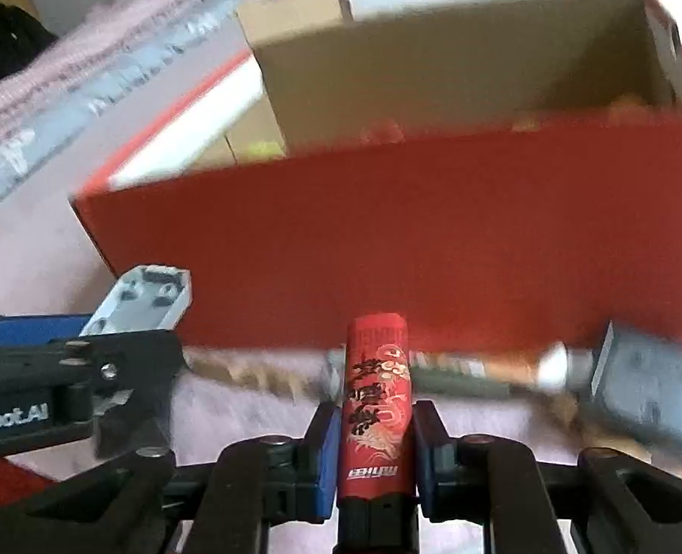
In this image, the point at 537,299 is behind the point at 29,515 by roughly 175 mm.
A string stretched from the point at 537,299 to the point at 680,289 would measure 66 mm.
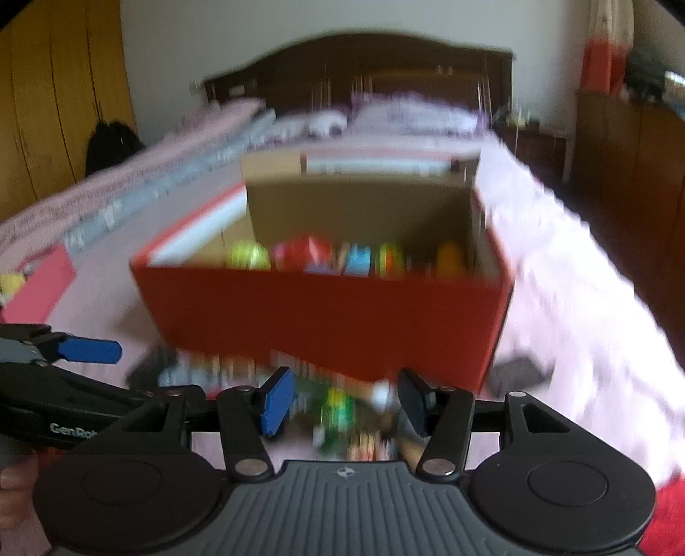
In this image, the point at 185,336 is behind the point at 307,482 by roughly 252 mm.
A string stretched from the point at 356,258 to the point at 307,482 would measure 408 mm.
